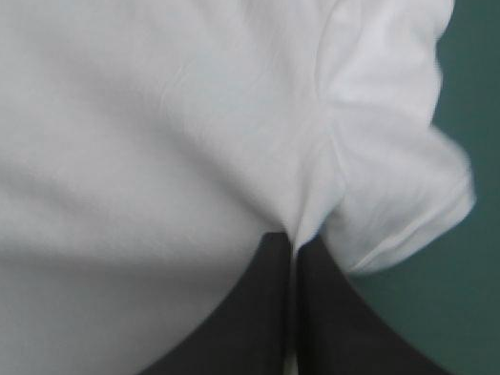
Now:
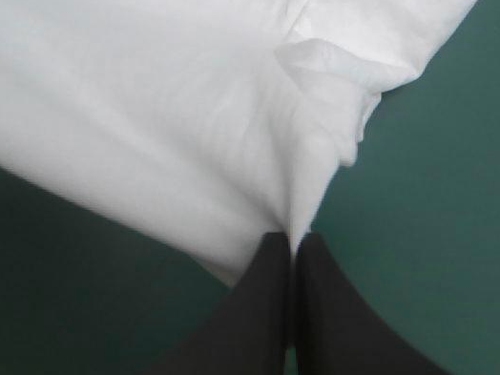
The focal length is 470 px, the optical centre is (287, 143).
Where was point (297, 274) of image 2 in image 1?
on the gripper
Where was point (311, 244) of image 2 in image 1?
on the gripper
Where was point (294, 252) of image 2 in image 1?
on the gripper
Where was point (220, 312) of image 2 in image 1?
on the gripper
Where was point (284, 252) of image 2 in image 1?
on the gripper
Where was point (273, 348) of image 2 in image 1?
on the gripper
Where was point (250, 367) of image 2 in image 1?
on the gripper
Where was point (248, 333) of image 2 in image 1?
on the gripper
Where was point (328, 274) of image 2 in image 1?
on the gripper
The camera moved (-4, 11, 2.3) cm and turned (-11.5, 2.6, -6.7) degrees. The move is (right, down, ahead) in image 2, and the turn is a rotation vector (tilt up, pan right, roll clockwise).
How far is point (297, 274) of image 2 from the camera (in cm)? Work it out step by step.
In image 1: it moves with the camera, so can't triangulate
Depth by eye ≈ 10.1 cm
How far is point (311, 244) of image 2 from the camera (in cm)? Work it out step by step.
In image 1: it moves with the camera, so can't triangulate
Depth by eye ≈ 10.9 cm
